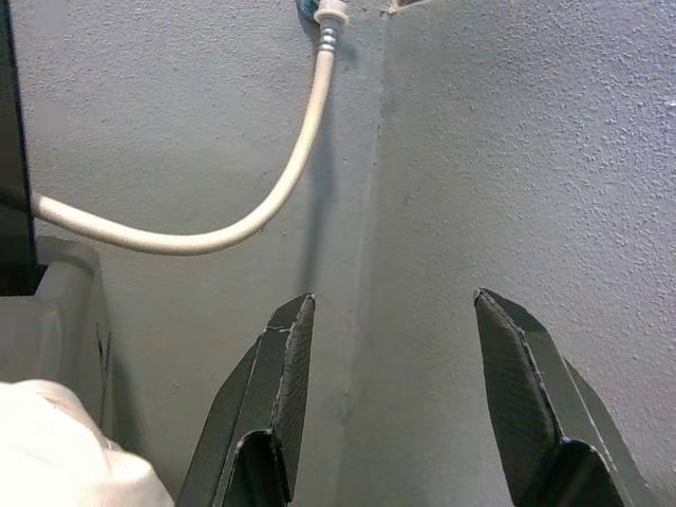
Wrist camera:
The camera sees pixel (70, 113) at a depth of 41.0 cm.
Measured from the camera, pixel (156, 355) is 52.0 cm away.
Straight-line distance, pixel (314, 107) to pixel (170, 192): 18.4 cm.
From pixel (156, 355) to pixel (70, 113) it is 28.2 cm.
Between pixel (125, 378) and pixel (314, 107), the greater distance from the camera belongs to pixel (125, 378).
